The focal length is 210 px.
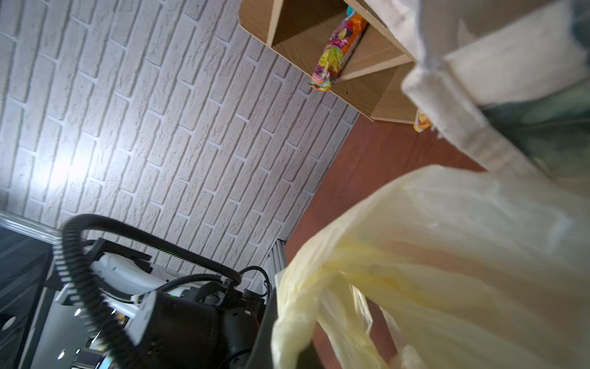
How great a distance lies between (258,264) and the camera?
0.835m

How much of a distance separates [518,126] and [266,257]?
825mm

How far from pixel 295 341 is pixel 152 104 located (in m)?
0.729

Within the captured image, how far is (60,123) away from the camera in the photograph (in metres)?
0.603

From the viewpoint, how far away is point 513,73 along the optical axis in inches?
2.28

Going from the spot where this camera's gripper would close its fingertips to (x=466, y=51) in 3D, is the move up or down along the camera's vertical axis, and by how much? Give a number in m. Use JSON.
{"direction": "up", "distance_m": 0.083}

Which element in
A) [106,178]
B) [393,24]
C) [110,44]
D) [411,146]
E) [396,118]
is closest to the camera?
[393,24]

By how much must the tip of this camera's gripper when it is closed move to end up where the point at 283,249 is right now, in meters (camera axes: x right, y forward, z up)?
(0.002, 0.664, -0.190)

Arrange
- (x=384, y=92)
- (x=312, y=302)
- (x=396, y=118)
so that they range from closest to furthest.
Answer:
(x=312, y=302)
(x=396, y=118)
(x=384, y=92)

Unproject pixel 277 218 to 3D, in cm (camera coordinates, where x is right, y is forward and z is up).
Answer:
(-2.2, 78.7, -13.7)

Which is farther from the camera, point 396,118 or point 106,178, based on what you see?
point 106,178

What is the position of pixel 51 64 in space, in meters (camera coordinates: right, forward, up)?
(-0.626, 0.561, 0.294)

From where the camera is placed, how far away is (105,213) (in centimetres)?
69.6

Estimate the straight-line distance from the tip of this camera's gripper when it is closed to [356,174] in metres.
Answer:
0.466

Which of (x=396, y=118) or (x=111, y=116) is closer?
(x=396, y=118)

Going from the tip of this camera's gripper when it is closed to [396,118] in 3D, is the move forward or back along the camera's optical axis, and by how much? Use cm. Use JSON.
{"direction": "forward", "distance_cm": 34.7}

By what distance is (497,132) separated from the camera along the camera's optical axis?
8.3 centimetres

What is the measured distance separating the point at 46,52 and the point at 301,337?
2.889ft

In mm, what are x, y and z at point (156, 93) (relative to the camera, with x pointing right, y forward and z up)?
(-373, 615, 238)

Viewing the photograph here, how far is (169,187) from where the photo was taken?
2.292 feet

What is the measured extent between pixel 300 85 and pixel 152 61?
435 millimetres

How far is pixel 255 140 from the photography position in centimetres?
69.5

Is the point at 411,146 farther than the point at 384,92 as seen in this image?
No

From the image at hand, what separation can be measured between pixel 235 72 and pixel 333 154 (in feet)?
1.349

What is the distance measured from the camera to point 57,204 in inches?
26.33

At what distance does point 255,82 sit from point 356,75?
0.392 m

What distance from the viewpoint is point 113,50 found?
1.874 feet
